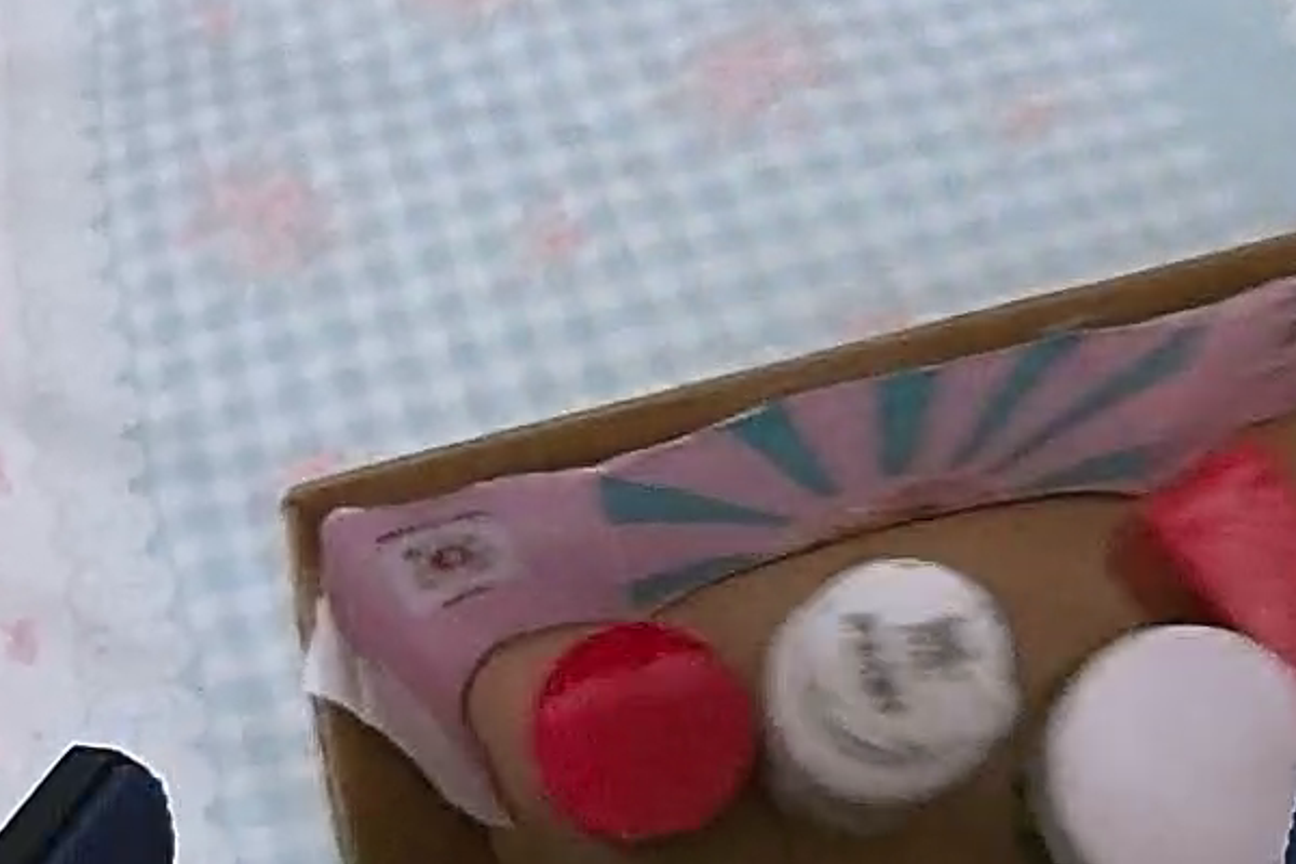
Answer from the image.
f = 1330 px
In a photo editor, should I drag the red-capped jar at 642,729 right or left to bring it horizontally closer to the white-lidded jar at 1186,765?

Right

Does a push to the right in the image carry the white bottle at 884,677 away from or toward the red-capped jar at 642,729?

Away from

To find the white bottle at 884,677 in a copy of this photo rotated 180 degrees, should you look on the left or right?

Left

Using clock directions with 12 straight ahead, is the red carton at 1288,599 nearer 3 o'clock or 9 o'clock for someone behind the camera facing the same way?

3 o'clock

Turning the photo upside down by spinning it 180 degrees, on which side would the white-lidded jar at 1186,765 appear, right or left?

Left

